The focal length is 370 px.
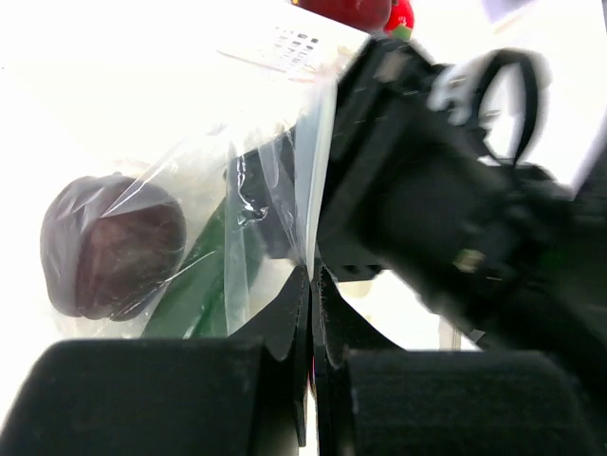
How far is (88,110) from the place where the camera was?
0.866 feet

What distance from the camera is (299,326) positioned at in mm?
87

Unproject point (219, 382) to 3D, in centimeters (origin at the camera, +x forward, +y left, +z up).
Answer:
(3.2, 0.8, -1.3)

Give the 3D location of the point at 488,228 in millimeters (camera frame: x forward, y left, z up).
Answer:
(114, -56, 0)

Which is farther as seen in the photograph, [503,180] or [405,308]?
[405,308]

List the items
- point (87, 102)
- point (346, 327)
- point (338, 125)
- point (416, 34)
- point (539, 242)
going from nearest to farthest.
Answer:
point (346, 327), point (539, 242), point (338, 125), point (87, 102), point (416, 34)

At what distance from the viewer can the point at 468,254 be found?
116mm

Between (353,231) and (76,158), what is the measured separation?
8.50 inches

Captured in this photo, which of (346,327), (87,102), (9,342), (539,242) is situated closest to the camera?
(346,327)

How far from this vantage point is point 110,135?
26.7 cm

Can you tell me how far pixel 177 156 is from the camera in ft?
0.928

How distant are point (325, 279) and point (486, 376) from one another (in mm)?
95

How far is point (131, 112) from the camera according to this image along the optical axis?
276mm

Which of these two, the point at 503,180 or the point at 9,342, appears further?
the point at 9,342

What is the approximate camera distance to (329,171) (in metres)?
0.145

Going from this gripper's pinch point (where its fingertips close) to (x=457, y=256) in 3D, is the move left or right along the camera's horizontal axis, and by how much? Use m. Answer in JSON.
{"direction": "right", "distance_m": 0.047}

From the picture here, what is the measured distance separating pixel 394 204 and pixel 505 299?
48 mm

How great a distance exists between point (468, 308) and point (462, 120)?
0.227ft

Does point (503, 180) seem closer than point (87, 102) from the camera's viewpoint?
Yes

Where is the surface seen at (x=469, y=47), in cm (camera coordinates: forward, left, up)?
(44.9, -19.8, 22.1)

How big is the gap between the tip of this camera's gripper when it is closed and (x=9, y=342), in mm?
201

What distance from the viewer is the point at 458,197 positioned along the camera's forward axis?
0.404 ft

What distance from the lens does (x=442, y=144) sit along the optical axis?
137 millimetres

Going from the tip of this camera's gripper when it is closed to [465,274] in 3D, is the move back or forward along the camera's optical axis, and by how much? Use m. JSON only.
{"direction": "back", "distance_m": 0.033}

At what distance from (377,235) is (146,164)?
20.2 centimetres

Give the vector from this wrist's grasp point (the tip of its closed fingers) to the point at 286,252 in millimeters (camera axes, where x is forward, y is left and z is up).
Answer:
(10, 10, 9)

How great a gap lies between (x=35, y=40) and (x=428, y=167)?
0.290 metres
